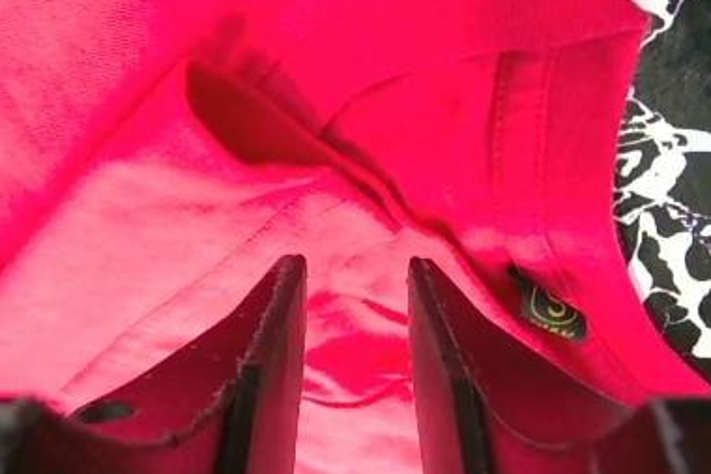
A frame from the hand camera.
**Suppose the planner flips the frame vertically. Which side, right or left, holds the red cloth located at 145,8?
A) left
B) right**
A

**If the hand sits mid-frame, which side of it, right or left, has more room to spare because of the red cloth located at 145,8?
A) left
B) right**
B

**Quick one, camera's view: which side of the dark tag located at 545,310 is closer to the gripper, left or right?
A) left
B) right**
A

